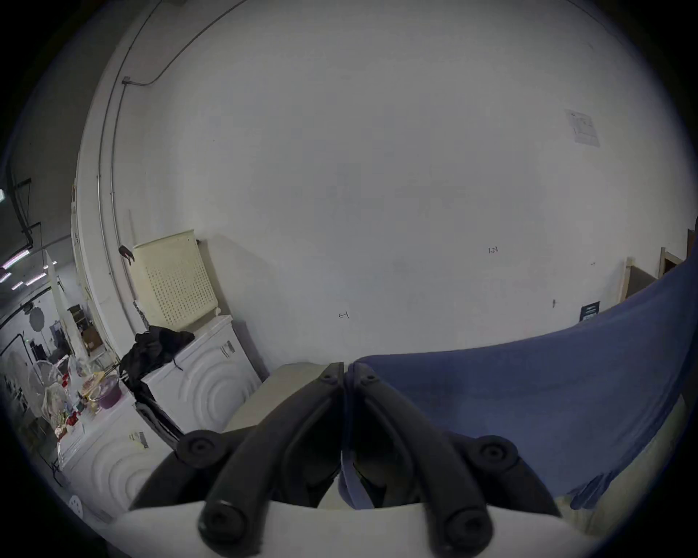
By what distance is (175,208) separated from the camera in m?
0.980

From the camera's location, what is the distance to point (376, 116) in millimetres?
591

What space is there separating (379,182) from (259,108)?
668 millimetres

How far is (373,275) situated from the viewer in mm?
803

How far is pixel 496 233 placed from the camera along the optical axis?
623 millimetres

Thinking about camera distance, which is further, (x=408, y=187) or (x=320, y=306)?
(x=320, y=306)

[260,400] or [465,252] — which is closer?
[465,252]

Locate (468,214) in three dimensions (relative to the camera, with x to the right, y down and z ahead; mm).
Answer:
(421, -231, 634)

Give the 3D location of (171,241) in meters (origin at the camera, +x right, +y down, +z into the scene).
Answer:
(-0.857, -0.187, 0.741)

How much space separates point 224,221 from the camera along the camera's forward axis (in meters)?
0.905

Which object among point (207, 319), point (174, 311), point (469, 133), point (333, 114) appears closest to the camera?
point (469, 133)

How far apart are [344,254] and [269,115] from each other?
0.712 m

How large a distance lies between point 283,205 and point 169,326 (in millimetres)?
755

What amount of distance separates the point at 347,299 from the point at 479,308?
55.6 cm

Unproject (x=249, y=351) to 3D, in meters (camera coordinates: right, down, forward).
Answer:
(-0.645, 0.463, 1.180)

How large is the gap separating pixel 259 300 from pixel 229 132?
2.914 feet

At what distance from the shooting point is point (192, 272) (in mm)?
853

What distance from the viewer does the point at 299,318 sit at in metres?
0.968

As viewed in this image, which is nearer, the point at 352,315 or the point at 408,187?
the point at 408,187

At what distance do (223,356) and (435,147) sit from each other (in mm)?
1277

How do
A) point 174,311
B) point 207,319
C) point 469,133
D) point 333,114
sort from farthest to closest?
1. point 207,319
2. point 174,311
3. point 333,114
4. point 469,133

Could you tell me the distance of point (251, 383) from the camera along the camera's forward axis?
3.218ft

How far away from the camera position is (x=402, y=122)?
1.898 feet
